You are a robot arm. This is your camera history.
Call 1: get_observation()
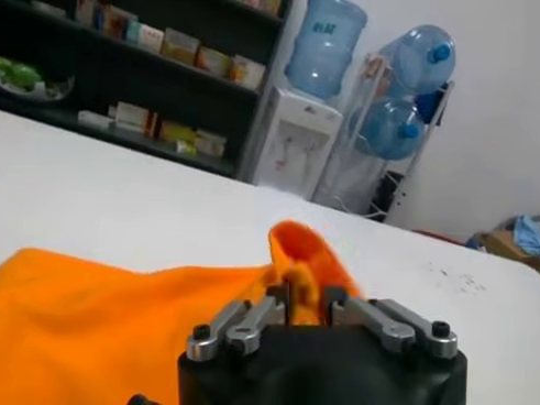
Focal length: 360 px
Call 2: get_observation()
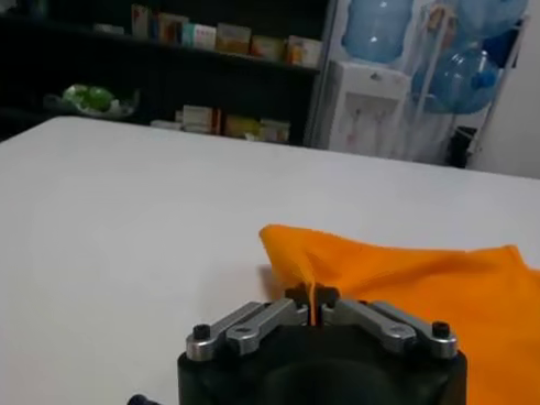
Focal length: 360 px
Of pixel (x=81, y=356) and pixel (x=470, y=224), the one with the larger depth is pixel (x=470, y=224).
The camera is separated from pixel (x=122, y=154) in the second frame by 0.5 meters.
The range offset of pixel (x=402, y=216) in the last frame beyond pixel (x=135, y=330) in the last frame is 0.2 meters.
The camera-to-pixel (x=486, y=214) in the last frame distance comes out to 0.5 meters.
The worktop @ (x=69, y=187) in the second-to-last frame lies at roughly 0.4 meters from the camera.
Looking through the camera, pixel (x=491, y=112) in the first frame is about 2.0 meters away.
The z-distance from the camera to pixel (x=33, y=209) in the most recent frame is 0.3 meters.
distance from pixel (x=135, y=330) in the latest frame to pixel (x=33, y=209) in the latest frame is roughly 0.2 meters
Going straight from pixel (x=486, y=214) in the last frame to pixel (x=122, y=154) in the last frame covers 0.5 meters.
